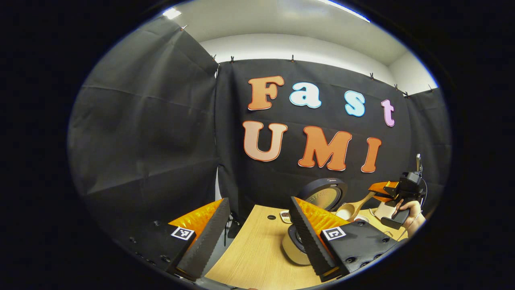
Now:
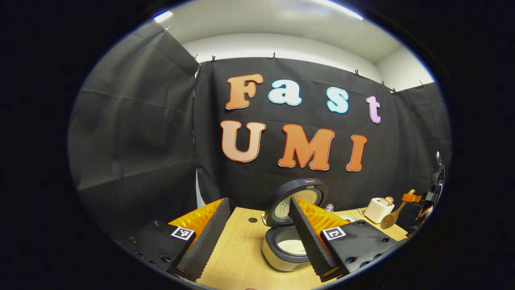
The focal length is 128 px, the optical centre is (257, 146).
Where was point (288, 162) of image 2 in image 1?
[307, 162]
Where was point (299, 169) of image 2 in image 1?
[317, 169]
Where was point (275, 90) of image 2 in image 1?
[296, 92]
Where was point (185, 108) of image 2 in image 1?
[207, 108]
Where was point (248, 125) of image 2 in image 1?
[271, 126]
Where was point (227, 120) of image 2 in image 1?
[249, 120]
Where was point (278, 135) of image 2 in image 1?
[299, 136]
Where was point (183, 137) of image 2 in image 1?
[205, 136]
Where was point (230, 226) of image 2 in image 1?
[250, 223]
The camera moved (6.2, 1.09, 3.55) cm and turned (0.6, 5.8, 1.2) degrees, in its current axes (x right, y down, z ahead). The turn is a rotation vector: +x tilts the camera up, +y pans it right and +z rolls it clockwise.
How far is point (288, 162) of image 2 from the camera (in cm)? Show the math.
Match in image 1: (307, 162)
Lens distortion: small
Without the rotation = (307, 162) rotated by (-0.6, -5.8, -1.2) degrees = (293, 162)
Shift in x = 293 - 288 = 5 px, too small to triangulate
Depth by eye ≈ 84.0 cm
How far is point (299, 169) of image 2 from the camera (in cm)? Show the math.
Match in image 1: (317, 169)
Lens distortion: too large to triangulate
Depth by eye ≈ 83.5 cm
